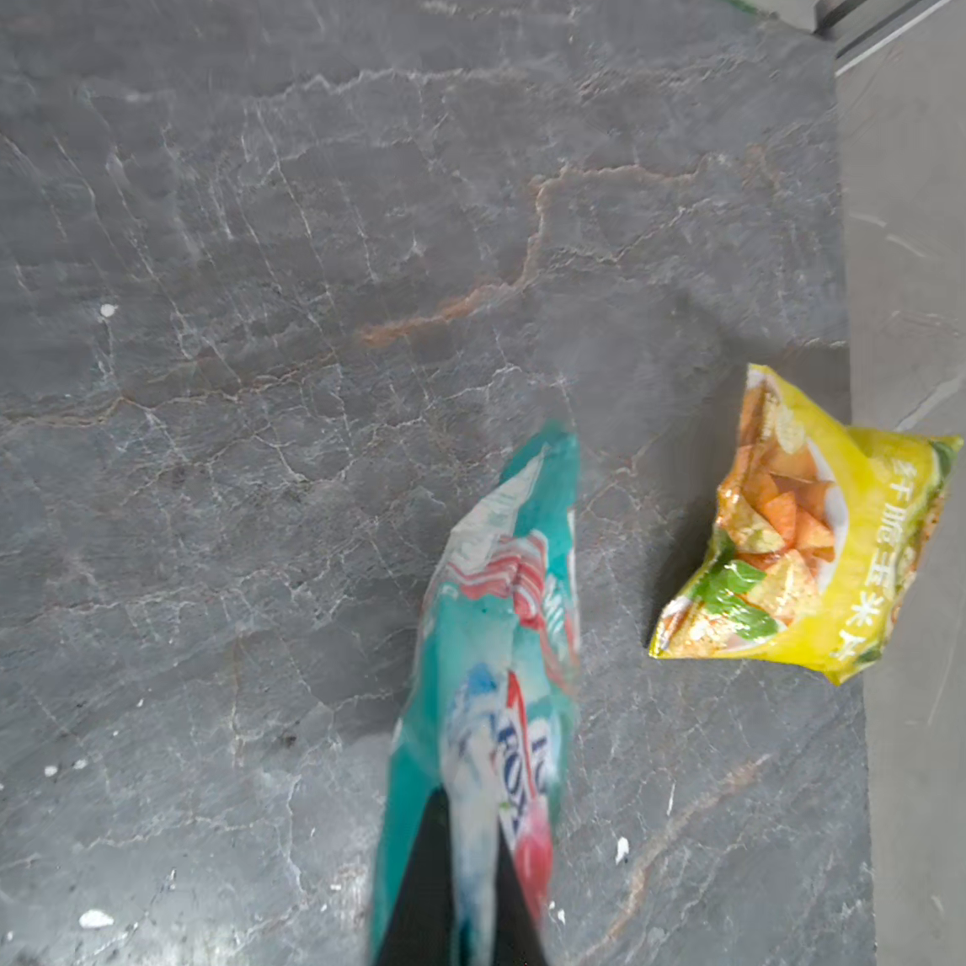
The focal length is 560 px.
Looking at the image, how far left or right of the fingertips is the yellow chip bag @ 820,548? In centimeters, please.
15.3 centimeters right

What is the distance between the camera and the yellow chip bag @ 820,548? In centimeters, please.
23.8 centimeters

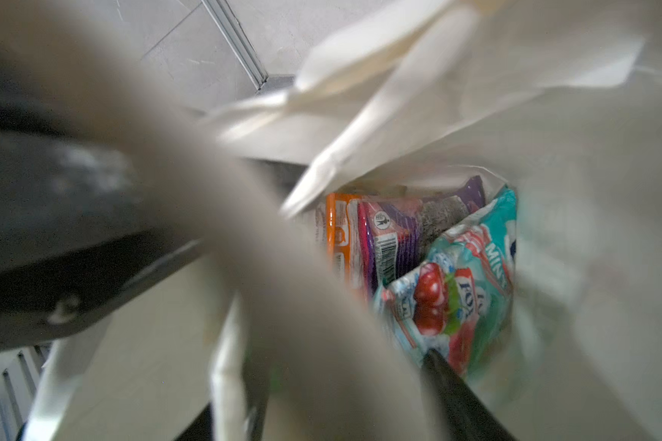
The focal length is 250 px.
Looking at the image, how far left or right of the fingertips is the purple packet @ 395,229? In centimeters, please.
3.4 centimeters right

What is the distance between the camera and the orange packet @ 336,238? In centimeters, please.
16.7 centimeters

